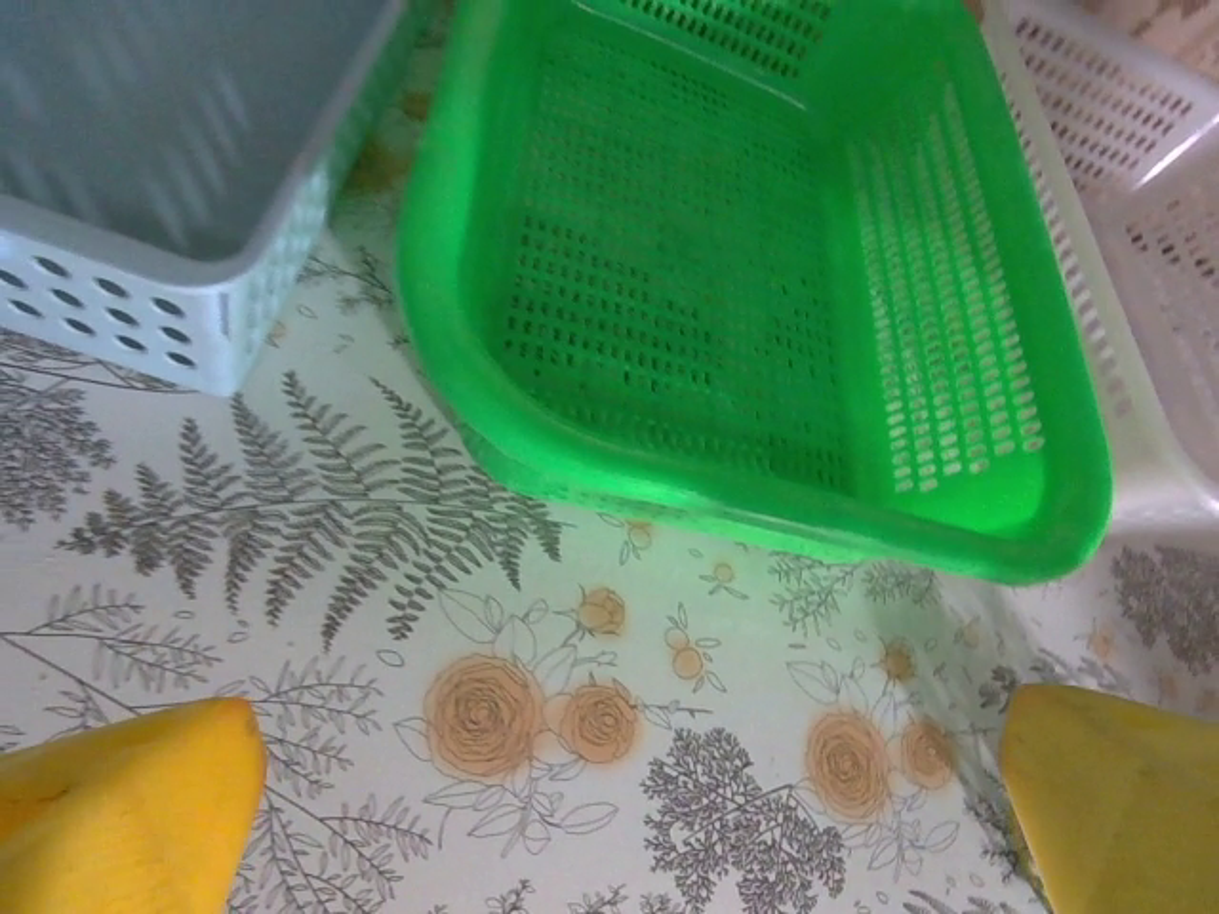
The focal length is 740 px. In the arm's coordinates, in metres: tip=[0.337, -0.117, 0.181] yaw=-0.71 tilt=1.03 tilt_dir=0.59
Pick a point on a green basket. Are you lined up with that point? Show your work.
Green basket: at (762, 286)
Going straight down, the gripper lands at: (409, 816)
Error right in the image: about 0.146 m
Error up in the image: about 0.251 m
Image right, in the arm's axes = (cos(yaw), sin(yaw)) = (cos(-0.71), sin(-0.71)) = (0.758, -0.652)
Image up, in the arm's axes = (-sin(yaw), cos(yaw)) = (0.652, 0.758)
Move = error right * image right + error up * image up = 0.146 * (0.758, -0.652) + 0.251 * (0.652, 0.758) = (0.274, 0.095) m
New position = tip + move = (0.337, -0.117) + (0.274, 0.095) = (0.611, -0.022) m
Length of the move = sqrt(0.274^2 + 0.095^2) = 0.290 m
Lined up (within 0.02 m)? 0.290 >= 0.02, so no
